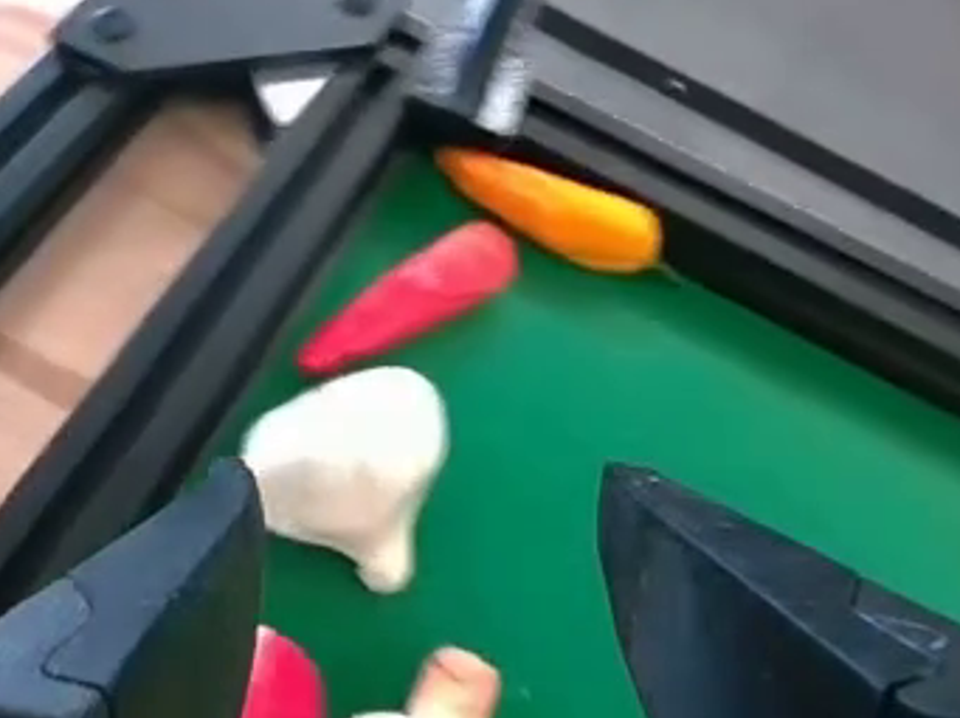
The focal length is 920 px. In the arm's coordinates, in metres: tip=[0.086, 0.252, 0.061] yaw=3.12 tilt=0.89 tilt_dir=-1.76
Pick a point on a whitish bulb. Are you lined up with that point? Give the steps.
Whitish bulb: pixel (350, 465)
Going straight down, the gripper lands at: (331, 631)
Error right in the picture ~ -0.002 m
Error up in the picture ~ 0.024 m
Picture right, in the arm's axes = (cos(yaw), sin(yaw)) = (cos(3.12), sin(3.12)) = (-1.000, 0.022)
Picture up, in the arm's axes = (-sin(yaw), cos(yaw)) = (-0.022, -1.000)
Move = error right * picture right + error up * picture up = -0.002 * (-1.000, 0.022) + 0.024 * (-0.022, -1.000) = (0.001, -0.024) m
Goal = tip + move = (0.086, 0.252) + (0.001, -0.024) = (0.087, 0.228) m
Distance to move = sqrt(0.001**2 + (-0.024)**2) = 0.024 m
Lined up (within 0.02 m)? 0.024 >= 0.02, so no
